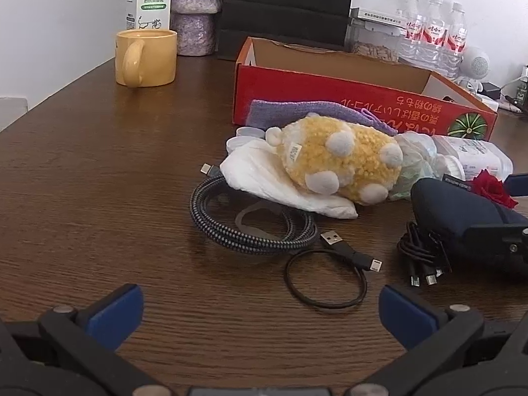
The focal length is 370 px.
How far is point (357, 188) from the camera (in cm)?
27.4
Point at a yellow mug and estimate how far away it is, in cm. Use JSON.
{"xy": [143, 52], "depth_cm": 47.7}
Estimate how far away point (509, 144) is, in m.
0.532
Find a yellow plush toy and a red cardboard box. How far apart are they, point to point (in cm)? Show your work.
Yellow plush toy: at (331, 156), depth ~ 24.8 cm
Red cardboard box: at (416, 100), depth ~ 38.3 cm
Gap across the image ~ 15.1 cm
Depth gap = 38.3 - 24.8 = 13.5 cm
Distance = sqrt(gap across the image**2 + depth gap**2) = sqrt(15.1**2 + 13.5**2) = 20.3 cm
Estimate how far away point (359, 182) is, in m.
0.270
